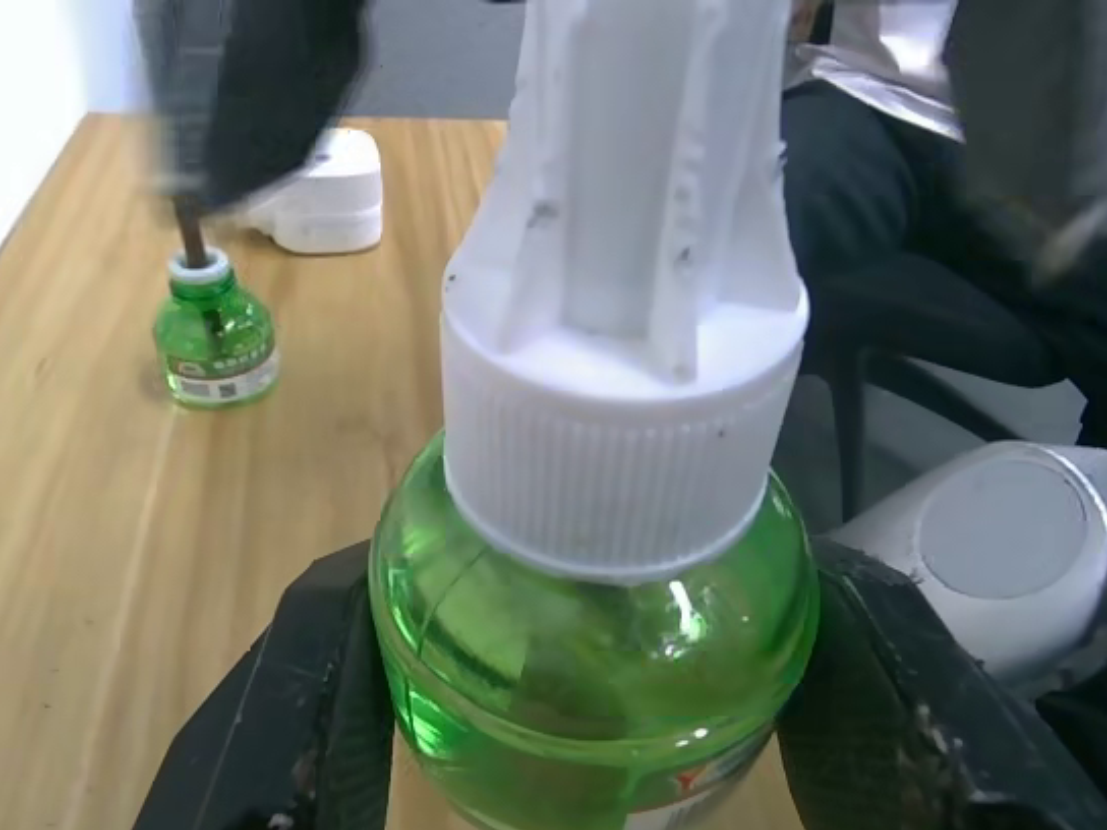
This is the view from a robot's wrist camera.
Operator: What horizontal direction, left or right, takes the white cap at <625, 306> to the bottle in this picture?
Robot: left
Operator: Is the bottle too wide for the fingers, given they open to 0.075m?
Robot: no
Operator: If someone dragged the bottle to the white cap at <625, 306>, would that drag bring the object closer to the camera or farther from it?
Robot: closer
